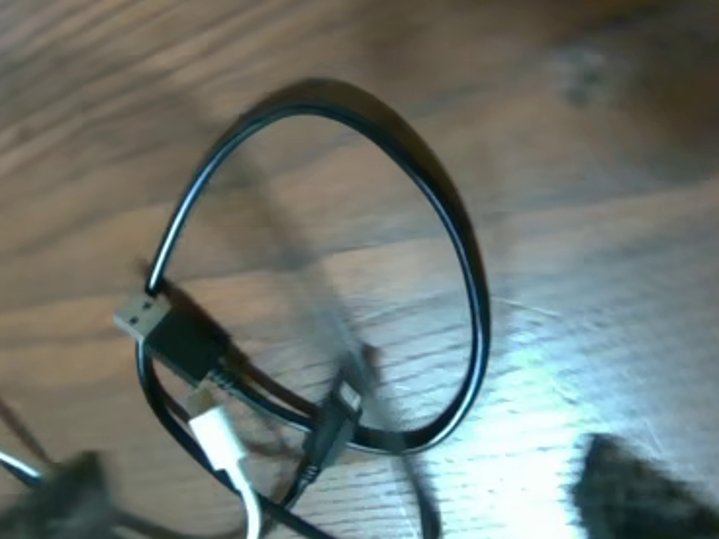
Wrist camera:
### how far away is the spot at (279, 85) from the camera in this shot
16.7 cm

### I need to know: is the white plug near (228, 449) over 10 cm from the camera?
yes

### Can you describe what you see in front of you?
I see a few cables lying on a brown wood-grain surface, with a black one curving into a big loop. Some connectors are gathered near the lower left of the loop, and a bright patch of light reflects off the surface at the lower right. Blurry dark shapes, probably my gripper's fingers, show at the bottom corners.

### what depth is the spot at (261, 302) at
18.6 cm

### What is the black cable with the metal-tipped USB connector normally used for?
Charging devices or transferring data

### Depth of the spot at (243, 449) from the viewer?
20.1 cm

